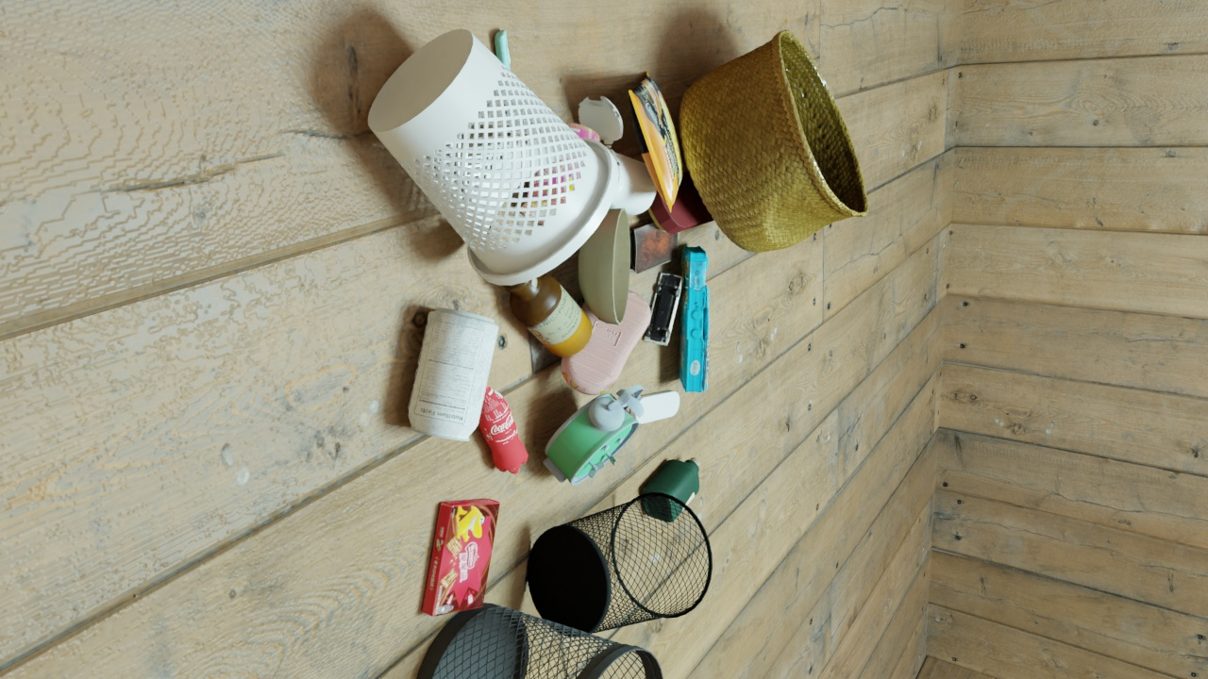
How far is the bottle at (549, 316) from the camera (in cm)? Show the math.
Endpoints: (520, 284), (582, 349)
True size: about 11.2 cm
Apparent size = sqrt((582 - 520)^2 + (349 - 284)^2) = 90 px
Focal length: about 870 px
Distance = focal length * true size / apparent size = 870 * 11.2 / 90 = 108.3 cm
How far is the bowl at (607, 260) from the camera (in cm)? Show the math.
Endpoints: (612, 209), (607, 323)
True size: about 14.9 cm
Apparent size = sqrt((612 - 607)^2 + (323 - 209)^2) = 114 px
Distance = focal length * true size / apparent size = 870 * 14.9 / 114 = 113.7 cm
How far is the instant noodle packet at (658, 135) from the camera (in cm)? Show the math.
Endpoints: (640, 80), (672, 212)
True size: about 18.6 cm
Apparent size = sqrt((672 - 640)^2 + (212 - 80)^2) = 136 px
Distance = focal length * true size / apparent size = 870 * 18.6 / 136 = 119.0 cm
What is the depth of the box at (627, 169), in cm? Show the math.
Endpoints: (596, 99), (638, 214)
True size: about 16.3 cm
Apparent size = sqrt((638 - 596)^2 + (214 - 99)^2) = 122 px
Distance = focal length * true size / apparent size = 870 * 16.3 / 122 = 116.2 cm
